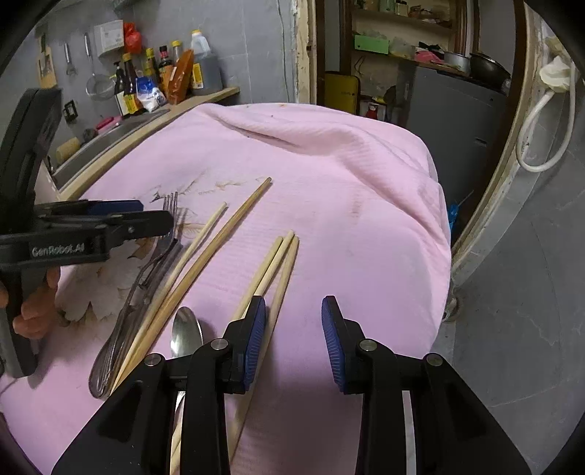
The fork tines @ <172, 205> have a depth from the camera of 8.1 inches.
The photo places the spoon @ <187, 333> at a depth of 3.9 inches.
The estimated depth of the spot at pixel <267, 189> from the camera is 8.3 inches.
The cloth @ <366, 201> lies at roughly 7.2 inches from the camera.
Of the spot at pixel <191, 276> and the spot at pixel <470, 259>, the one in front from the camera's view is the spot at pixel <191, 276>.
